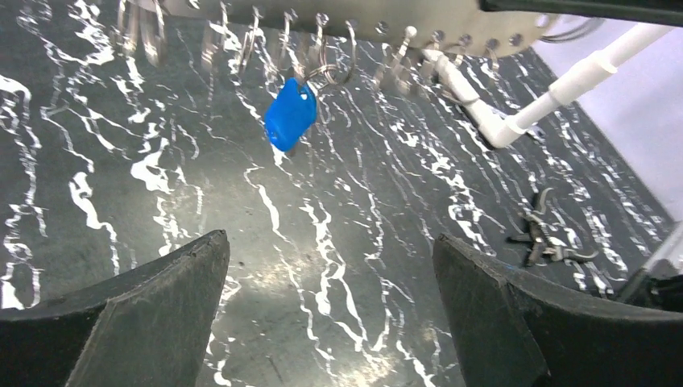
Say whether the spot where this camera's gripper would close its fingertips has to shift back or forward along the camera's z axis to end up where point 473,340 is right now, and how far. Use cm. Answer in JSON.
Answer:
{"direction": "back", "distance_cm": 4.3}

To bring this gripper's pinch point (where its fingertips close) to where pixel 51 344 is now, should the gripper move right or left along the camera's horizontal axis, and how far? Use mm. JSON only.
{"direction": "left", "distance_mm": 44}

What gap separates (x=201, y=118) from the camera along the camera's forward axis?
356 mm

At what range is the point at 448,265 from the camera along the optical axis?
129 mm

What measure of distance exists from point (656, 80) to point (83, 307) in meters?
0.929

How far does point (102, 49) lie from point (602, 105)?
0.898 meters

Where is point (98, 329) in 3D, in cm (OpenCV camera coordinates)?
(-4.6, 2.6, 6.7)

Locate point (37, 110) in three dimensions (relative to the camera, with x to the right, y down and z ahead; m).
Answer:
(-0.255, -0.074, 0.294)

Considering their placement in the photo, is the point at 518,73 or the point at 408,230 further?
the point at 518,73

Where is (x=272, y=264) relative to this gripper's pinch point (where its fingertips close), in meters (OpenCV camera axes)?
(-0.054, 0.044, 0.167)

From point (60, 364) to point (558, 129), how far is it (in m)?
0.781

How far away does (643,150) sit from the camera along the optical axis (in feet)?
2.311

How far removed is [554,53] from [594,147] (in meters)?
0.251

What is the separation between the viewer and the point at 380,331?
0.328 meters

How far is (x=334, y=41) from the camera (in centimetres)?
50.4

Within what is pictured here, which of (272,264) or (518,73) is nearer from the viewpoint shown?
(272,264)

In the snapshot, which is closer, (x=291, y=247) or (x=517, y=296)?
(x=517, y=296)

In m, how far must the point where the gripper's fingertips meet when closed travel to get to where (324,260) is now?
0.194

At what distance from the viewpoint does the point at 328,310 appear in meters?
0.317

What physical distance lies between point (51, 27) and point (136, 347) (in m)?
0.397

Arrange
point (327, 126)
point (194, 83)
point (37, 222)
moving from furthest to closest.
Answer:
point (327, 126), point (194, 83), point (37, 222)

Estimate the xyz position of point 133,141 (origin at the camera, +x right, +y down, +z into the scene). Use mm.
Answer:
(-185, -51, 316)

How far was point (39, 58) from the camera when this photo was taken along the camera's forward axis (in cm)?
31.6

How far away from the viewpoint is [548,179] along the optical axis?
56.4 centimetres

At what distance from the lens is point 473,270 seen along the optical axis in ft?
0.346

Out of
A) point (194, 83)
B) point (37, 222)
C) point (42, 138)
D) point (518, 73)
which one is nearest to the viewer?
point (37, 222)

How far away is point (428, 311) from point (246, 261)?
19.2 centimetres
